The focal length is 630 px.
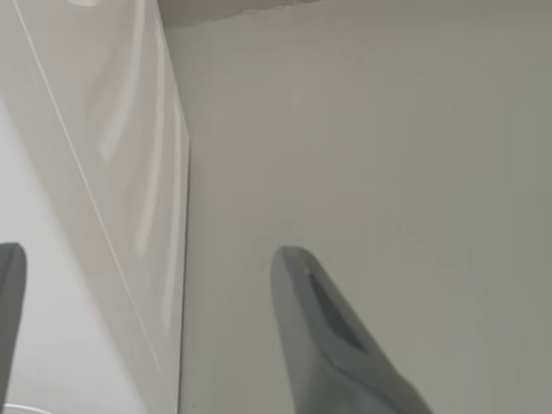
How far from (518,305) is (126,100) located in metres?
0.40

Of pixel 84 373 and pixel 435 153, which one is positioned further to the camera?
pixel 435 153

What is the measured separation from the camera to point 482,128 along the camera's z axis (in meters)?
0.81

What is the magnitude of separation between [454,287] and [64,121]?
0.44 m

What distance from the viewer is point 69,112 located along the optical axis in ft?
1.11

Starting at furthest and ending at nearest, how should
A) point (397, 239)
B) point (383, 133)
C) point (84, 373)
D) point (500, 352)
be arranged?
1. point (383, 133)
2. point (397, 239)
3. point (500, 352)
4. point (84, 373)

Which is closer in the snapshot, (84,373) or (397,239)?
(84,373)

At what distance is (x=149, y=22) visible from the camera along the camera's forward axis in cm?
65.0

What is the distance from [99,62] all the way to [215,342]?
0.31 meters

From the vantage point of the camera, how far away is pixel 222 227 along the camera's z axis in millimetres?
733

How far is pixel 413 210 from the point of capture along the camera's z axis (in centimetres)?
72.7

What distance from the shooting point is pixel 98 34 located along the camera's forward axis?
1.395ft

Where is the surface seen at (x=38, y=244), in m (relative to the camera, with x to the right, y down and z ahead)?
(-0.124, 0.020, 0.313)

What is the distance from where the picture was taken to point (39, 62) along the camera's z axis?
11.86 inches

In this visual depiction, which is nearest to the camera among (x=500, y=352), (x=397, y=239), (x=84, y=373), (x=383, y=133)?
(x=84, y=373)

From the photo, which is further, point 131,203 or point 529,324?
point 529,324

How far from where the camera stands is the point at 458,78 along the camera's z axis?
35.27 inches

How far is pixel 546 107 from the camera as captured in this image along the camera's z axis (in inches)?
32.66

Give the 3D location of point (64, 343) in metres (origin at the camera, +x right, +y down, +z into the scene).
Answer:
(-0.132, 0.086, 0.376)

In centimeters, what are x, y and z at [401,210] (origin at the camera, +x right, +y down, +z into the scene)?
(13.0, 0.3, 72.8)

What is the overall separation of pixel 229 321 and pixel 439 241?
23.0cm

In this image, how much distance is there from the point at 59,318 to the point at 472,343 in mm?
385

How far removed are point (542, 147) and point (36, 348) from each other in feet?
2.01
